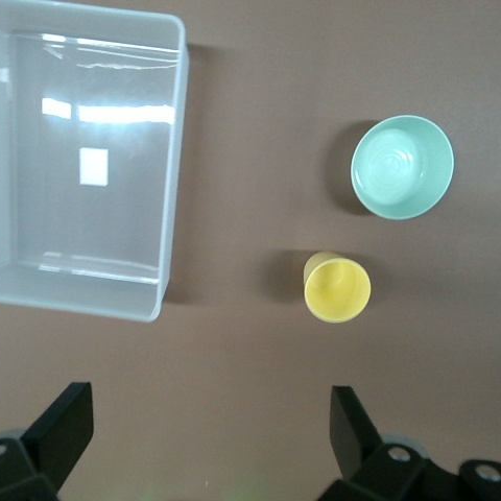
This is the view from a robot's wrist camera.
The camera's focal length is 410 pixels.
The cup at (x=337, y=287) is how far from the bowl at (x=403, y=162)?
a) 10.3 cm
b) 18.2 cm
b
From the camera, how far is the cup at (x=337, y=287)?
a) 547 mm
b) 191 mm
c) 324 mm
a
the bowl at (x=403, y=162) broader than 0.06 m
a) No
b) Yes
b
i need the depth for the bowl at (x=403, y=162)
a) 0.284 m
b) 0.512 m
b
